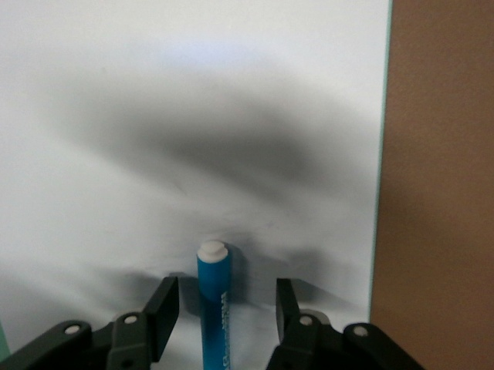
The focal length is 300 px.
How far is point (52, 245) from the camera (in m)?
0.157
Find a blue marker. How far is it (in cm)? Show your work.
Position in the image: (213, 258)
Edge pixels: (201, 305), (228, 305)
Size in pixels = 228 - 201 = 27 px
Actual size ≈ 1.4 cm
Distance = focal length × actual size / size in pixels = 300 × 1.4 / 27 = 15.6 cm
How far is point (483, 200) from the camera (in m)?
0.147
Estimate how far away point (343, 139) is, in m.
0.139
